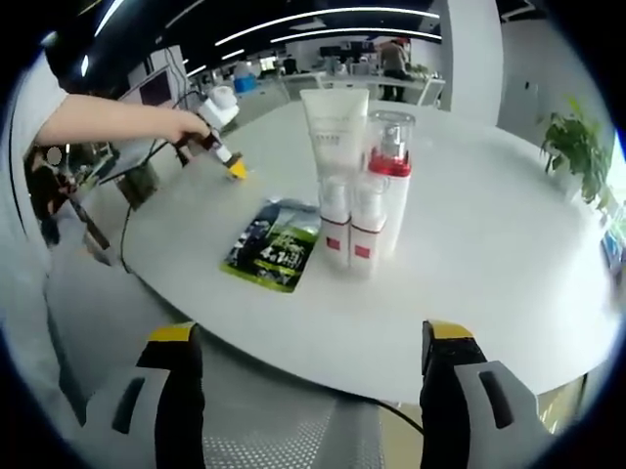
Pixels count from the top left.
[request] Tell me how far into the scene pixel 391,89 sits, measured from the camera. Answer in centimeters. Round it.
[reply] Around 307 centimeters
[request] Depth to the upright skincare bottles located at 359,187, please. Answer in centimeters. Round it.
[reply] Around 15 centimeters
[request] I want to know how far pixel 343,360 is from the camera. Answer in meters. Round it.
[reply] Around 0.17 meters
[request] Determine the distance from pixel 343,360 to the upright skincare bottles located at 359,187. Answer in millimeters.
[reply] Around 159 millimeters
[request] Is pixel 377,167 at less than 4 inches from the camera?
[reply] No
